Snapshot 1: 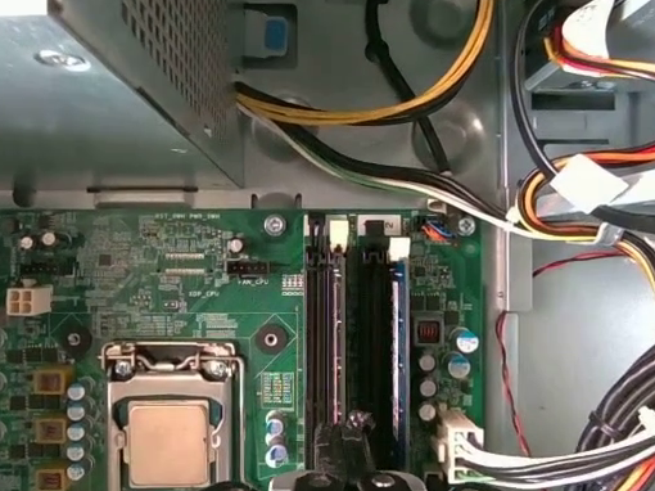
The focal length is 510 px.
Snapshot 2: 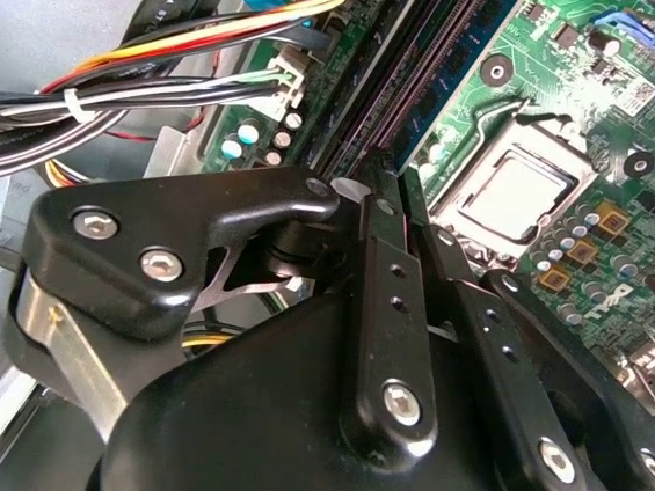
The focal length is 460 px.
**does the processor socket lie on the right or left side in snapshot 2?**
Right

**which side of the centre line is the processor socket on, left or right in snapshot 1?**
Left

